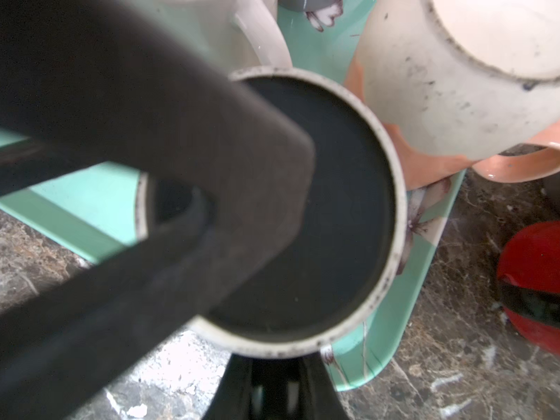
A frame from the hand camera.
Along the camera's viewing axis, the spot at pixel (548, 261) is fourteen centimetres out.
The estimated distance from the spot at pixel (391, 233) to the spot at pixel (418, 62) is six centimetres.
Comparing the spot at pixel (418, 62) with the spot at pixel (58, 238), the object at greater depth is the spot at pixel (58, 238).
